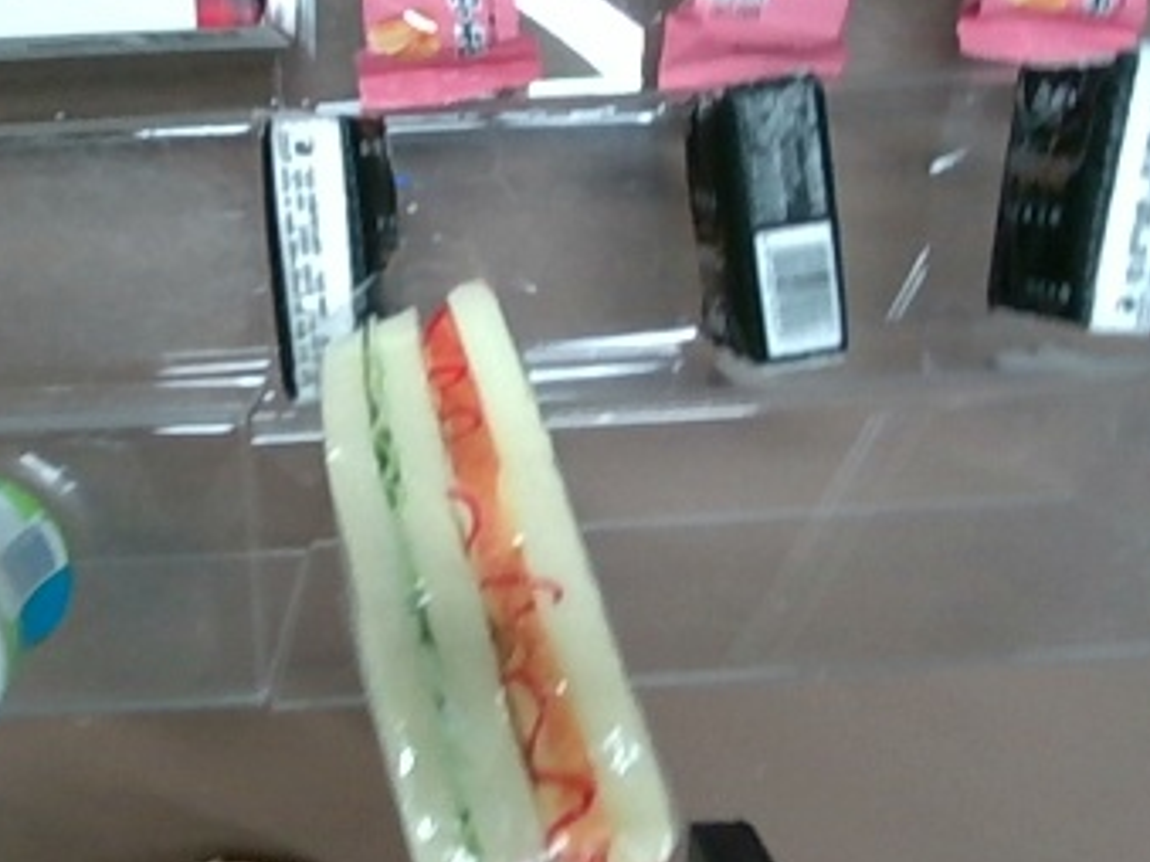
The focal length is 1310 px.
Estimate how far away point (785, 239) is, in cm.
33.8
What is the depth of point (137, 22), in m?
0.360
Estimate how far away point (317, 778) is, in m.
0.508
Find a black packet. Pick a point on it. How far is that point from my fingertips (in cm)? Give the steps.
Where the fingertips would meet: at (319, 838), depth ≈ 15.5 cm
Black packet: at (1107, 134), depth ≈ 33.3 cm
Ahead = object depth - fingertip depth = 33.3 - 15.5 = 17.8 cm
Right of the fingertips ≈ 19.1 cm
Down from the fingertips ≈ -11.9 cm
Straight-line distance = √(ahead² + right² + down²) = √(17.8² + 19.1² + (-11.9)²) = 28.7 cm
